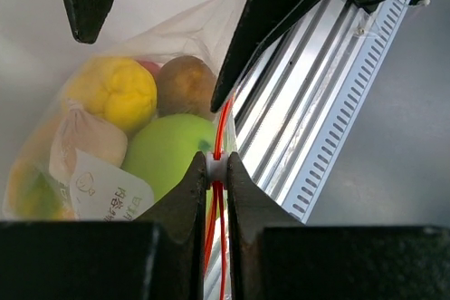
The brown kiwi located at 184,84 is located 4.8 inches from the end effector's fingertips.
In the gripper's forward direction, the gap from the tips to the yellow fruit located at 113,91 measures 3.3 inches.
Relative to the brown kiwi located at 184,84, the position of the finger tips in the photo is lower.
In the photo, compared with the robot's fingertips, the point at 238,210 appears lower.
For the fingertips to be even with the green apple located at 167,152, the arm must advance 1.7 inches.
